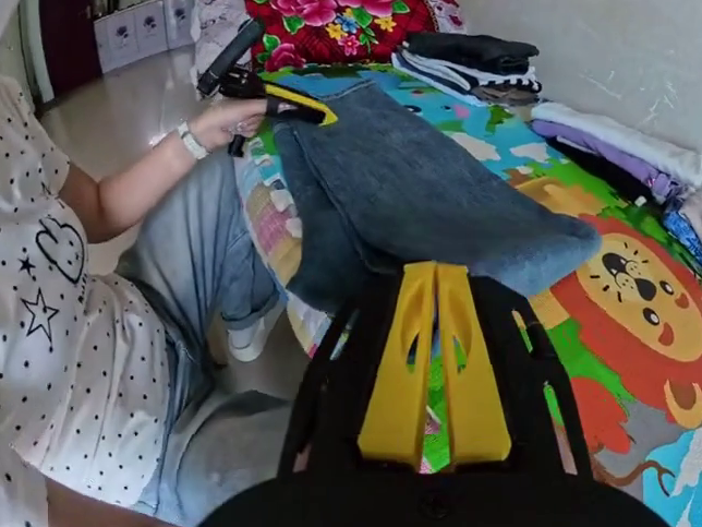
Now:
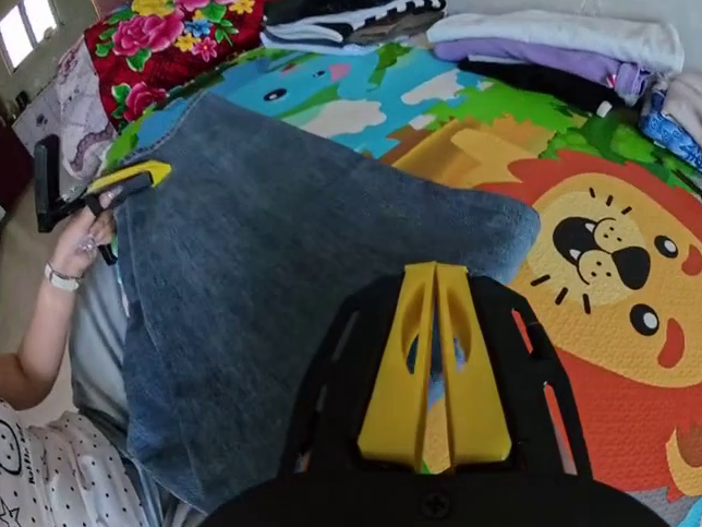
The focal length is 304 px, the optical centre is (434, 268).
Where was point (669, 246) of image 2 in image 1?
[669, 288]
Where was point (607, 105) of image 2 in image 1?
[643, 199]
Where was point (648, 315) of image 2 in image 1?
[653, 315]
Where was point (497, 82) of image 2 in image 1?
[572, 162]
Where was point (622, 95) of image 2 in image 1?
[655, 195]
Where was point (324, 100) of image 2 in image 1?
[452, 129]
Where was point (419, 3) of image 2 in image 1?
[524, 82]
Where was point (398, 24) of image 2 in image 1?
[507, 93]
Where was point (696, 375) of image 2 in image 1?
[681, 356]
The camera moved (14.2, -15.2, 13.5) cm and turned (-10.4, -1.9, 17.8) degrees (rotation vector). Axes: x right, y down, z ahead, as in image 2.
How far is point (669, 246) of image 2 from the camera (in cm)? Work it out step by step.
In image 1: (669, 288)
Lens distortion: too large to triangulate
Estimated depth ≈ 29.1 cm
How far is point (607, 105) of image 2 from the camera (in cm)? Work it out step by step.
In image 1: (643, 199)
Lens distortion: too large to triangulate
Estimated depth ≈ 42.5 cm
